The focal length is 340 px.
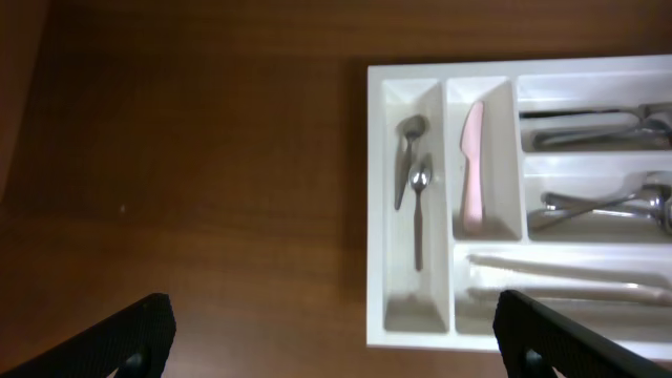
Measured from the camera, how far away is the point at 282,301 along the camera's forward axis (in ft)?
1.454

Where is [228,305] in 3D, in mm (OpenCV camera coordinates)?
(-144, 153, 451)

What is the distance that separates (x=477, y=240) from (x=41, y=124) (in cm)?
66.5

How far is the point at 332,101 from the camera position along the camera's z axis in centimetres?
48.4

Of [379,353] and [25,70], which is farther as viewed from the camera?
[25,70]

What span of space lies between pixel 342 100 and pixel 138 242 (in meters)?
0.353

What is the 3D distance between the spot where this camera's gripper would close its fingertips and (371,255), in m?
0.299

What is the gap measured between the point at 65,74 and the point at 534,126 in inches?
28.06

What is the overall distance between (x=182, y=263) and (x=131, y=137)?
0.687 ft

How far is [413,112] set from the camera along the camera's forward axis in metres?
0.464

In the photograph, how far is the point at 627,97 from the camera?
16.78 inches

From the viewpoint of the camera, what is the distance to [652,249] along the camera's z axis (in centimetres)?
36.3

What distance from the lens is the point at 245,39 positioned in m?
0.518

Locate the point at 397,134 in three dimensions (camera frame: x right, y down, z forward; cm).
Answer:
(8.2, -7.4, 46.2)

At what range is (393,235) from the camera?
1.437 feet

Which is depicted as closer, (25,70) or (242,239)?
(242,239)

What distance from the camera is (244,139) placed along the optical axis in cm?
48.9

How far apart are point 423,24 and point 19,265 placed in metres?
0.687

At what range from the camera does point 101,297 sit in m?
0.473

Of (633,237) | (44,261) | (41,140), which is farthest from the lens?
(41,140)

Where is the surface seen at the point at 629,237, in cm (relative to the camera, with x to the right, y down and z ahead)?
(34.9, 5.7, 40.2)

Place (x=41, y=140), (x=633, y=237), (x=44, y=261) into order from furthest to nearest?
(x=41, y=140)
(x=44, y=261)
(x=633, y=237)

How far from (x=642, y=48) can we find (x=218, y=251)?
2.053ft

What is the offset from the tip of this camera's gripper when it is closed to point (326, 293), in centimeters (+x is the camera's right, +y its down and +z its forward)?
(-1.3, 9.9, 34.4)

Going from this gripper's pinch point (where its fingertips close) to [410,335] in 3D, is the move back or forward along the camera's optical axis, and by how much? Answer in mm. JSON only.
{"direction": "forward", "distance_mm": 275}

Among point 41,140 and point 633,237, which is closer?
point 633,237

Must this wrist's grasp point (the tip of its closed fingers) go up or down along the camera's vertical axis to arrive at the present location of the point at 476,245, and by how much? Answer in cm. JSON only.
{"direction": "down", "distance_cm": 2.8}
